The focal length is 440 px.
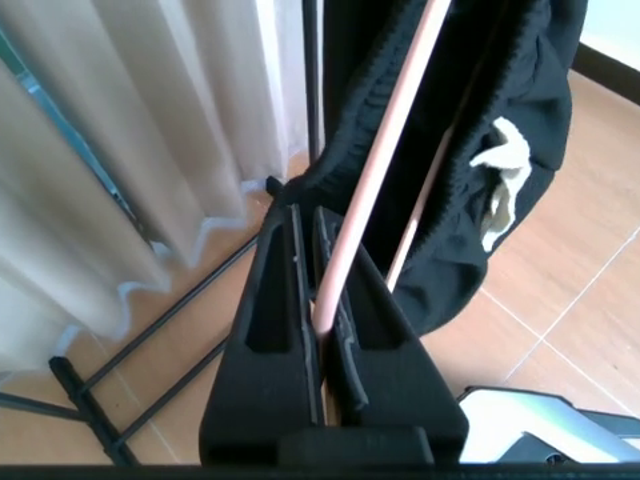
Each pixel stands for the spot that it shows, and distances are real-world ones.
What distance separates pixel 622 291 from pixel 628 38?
78.1cm

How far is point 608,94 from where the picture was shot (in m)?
1.51

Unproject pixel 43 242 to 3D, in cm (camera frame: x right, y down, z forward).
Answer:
(-55.2, 0.4, 81.6)

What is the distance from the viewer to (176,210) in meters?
1.05

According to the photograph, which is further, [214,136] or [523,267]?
[523,267]

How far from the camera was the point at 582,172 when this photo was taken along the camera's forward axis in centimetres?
135.5

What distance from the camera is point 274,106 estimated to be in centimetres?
103.2

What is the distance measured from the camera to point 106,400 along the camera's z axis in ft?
3.45

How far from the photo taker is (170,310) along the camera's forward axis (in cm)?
115.2

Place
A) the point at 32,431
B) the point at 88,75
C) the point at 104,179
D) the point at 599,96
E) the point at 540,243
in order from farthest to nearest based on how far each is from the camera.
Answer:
the point at 599,96
the point at 540,243
the point at 32,431
the point at 104,179
the point at 88,75

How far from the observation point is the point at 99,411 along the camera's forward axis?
3.388 feet

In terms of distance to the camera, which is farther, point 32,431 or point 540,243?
point 540,243

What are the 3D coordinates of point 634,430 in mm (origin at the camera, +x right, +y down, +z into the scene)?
(542, 331, 815)

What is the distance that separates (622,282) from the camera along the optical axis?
1191mm

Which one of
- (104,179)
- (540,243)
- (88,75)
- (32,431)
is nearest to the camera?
(88,75)

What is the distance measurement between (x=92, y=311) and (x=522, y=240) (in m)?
1.14

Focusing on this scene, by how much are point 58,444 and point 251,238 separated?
2.375ft

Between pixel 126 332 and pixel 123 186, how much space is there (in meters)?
0.47

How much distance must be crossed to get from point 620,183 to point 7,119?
4.938ft

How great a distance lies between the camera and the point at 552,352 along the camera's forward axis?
3.636ft

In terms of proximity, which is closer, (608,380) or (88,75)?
(88,75)

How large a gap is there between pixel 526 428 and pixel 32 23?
0.99m

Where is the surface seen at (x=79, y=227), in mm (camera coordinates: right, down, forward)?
(-516, -27, 886)
